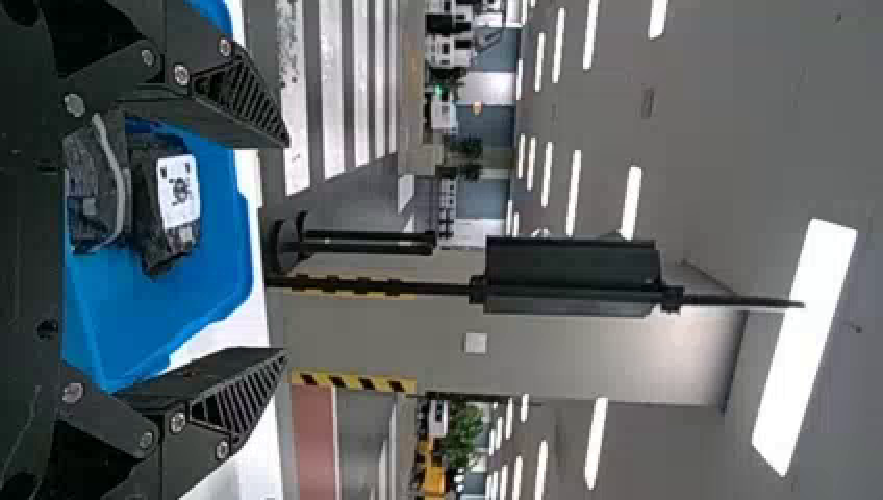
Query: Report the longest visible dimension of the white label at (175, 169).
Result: Around 6.5 cm
